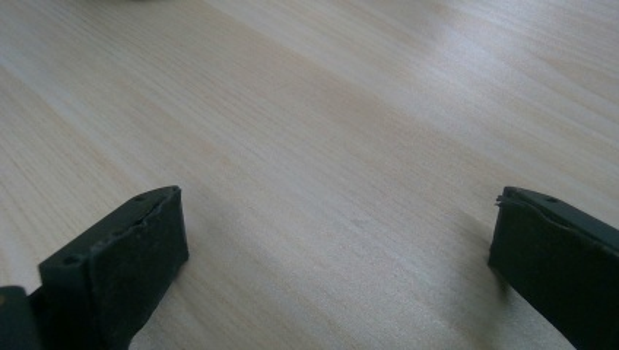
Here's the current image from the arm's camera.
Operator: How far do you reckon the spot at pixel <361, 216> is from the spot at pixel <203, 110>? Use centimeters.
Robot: 7.5cm.
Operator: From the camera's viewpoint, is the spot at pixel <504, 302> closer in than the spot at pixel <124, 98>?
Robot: Yes.
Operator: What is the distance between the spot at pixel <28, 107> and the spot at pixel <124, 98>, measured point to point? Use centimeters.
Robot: 3.9cm.
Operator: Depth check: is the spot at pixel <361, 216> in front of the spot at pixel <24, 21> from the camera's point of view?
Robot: Yes.
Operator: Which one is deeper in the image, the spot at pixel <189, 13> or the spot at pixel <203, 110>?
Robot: The spot at pixel <189, 13>.
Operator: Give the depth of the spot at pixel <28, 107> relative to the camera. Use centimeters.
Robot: 12.9cm.
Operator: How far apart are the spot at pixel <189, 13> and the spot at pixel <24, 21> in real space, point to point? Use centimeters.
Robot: 7.7cm.
